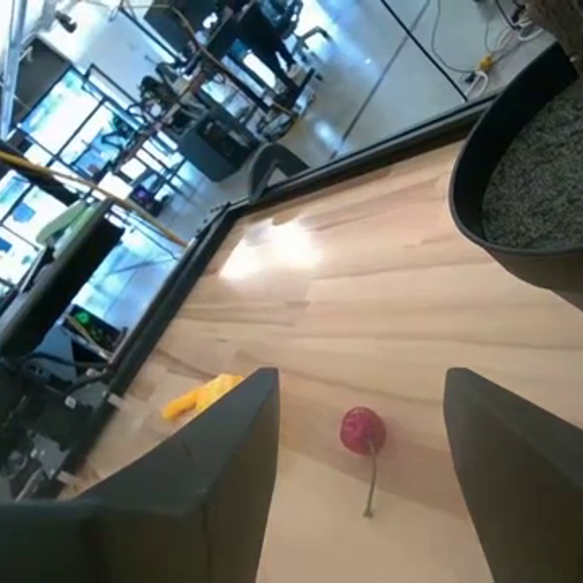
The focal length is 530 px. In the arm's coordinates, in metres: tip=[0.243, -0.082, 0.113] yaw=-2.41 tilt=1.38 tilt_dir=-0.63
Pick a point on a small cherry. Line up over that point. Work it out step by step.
Small cherry: pixel (361, 431)
Where the gripper would land: right of the image
Error right in the image ≈ -0.102 m
Error up in the image ≈ 0.109 m
Image right, in the arm's axes = (cos(yaw), sin(yaw)) = (cos(-2.41), sin(-2.41)) = (-0.744, -0.668)
Image up, in the arm's axes = (-sin(yaw), cos(yaw)) = (0.668, -0.744)
Move = error right × image right + error up × image up = -0.102 × (-0.744, -0.668) + 0.109 × (0.668, -0.744) = (0.149, -0.013) m
Target = tip + move = (0.243, -0.082) + (0.149, -0.013) = (0.392, -0.095) m
Length of the move = √(0.149² + (-0.013)²) = 0.150 m
Lined up before moving (within 0.02 m)? 0.150 ≥ 0.02, so no
